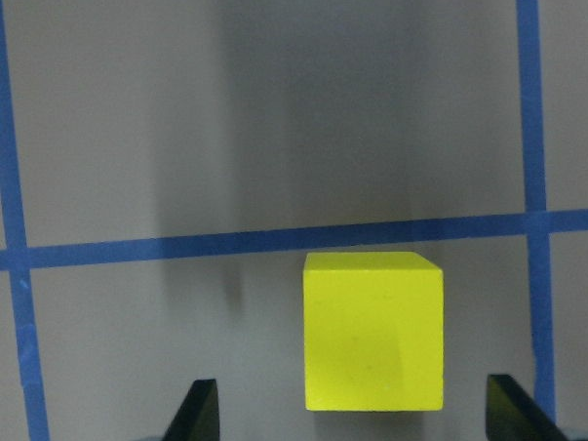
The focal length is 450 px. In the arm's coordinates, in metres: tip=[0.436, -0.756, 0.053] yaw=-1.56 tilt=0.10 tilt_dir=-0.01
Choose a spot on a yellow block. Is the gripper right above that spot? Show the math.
Yellow block: pixel (373, 337)
Spot straight below the gripper: (349, 386)
Gap right in the picture ≈ 0.009 m
Gap up in the picture ≈ 0.018 m
Picture right, in the arm's axes = (cos(yaw), sin(yaw)) = (cos(-1.56), sin(-1.56)) = (0.011, -1.000)
Picture up, in the arm's axes = (-sin(yaw), cos(yaw)) = (1.000, 0.011)
Move = gap right × picture right + gap up × picture up = 0.009 × (0.011, -1.000) + 0.018 × (1.000, 0.011) = (0.018, -0.009) m
New position = tip + move = (0.436, -0.756) + (0.018, -0.009) = (0.454, -0.765) m
Distance to move = √(0.018² + (-0.009)²) = 0.02012 m
Lined up (within 0.02 m)? 0.02012 ≥ 0.02, so no
